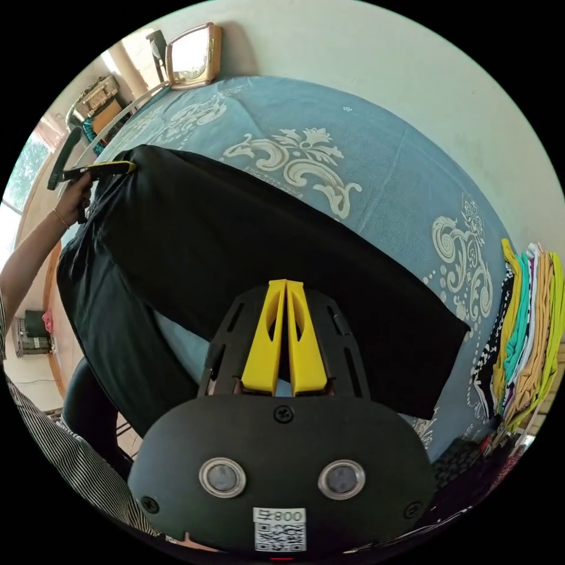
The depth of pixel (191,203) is 24.6 centimeters.
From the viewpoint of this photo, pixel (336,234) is 23.6 centimeters away.
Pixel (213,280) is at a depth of 23.1 centimeters.
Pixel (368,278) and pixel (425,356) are 17.9 centimeters apart.
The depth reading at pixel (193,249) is 23.7 centimeters.
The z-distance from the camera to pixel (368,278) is 22.7 centimeters.
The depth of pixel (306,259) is 23.2 centimeters.
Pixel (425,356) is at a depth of 20.8 centimeters.
